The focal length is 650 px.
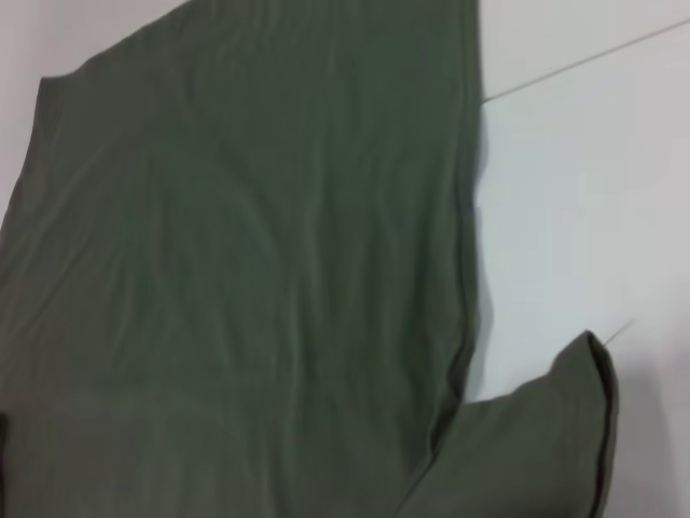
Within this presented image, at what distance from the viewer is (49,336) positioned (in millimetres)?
523

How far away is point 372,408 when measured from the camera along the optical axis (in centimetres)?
32.5

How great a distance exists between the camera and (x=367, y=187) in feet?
1.299

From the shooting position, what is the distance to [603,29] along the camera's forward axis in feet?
1.137

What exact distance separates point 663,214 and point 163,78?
47.0 centimetres

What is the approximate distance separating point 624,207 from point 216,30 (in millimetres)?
420

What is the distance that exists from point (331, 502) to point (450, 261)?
0.132m

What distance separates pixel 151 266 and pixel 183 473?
0.168 meters

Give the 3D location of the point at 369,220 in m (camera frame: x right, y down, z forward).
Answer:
(0.010, -0.024, 0.382)

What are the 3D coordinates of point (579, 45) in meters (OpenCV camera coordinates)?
(0.121, -0.115, 0.351)

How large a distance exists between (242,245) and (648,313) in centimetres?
25.9

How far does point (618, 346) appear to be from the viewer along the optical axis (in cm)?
27.4

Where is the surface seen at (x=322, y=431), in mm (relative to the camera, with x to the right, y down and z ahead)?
(-15, 87, 337)

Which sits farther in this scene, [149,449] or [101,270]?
[101,270]

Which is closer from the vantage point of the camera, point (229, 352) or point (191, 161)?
point (229, 352)

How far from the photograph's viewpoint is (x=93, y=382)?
465 mm

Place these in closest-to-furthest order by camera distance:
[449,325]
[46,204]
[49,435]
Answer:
1. [449,325]
2. [49,435]
3. [46,204]

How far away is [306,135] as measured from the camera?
1.479 ft

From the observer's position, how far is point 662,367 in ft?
0.857

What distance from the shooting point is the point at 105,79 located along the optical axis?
0.682 m

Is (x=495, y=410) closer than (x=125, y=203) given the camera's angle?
Yes

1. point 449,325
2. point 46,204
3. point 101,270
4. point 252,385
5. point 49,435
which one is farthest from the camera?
point 46,204

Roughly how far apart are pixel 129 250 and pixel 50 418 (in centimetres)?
13.4
